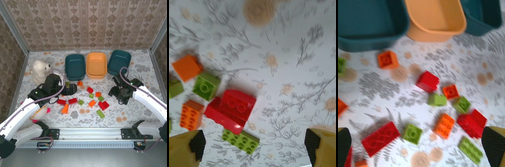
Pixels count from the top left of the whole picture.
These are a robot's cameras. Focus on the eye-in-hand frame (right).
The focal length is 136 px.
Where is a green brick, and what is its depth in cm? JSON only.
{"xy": [412, 133], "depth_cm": 26.7}
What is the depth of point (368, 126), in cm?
25.8
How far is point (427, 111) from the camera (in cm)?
31.4
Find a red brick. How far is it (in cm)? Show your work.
Position in the image: (381, 138)
Edge pixels: (365, 149), (396, 128)
Size in pixels = sqrt((396 - 365)^2 + (149 - 128)^2) = 37 px
Actual size: about 6.3 cm
Depth = focal length * actual size / size in pixels = 136 * 6.3 / 37 = 23.2 cm
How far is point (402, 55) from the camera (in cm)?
32.8
